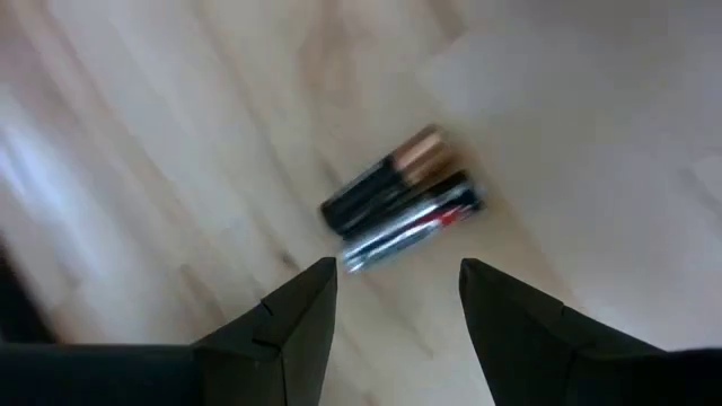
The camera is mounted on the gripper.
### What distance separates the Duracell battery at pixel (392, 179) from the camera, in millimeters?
The camera is 114 millimeters from the Duracell battery at pixel (392, 179).

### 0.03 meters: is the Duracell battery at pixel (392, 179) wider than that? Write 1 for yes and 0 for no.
0

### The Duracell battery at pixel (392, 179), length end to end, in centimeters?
It's 4.6 centimeters long.

